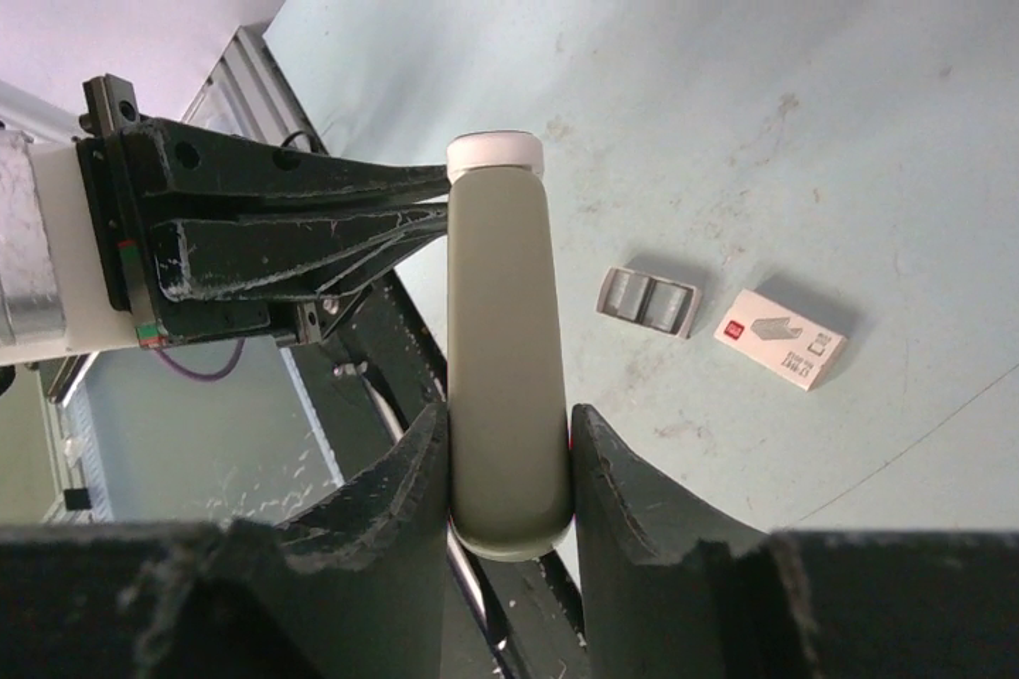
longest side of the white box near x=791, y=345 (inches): 2.2
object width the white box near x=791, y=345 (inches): 1.2
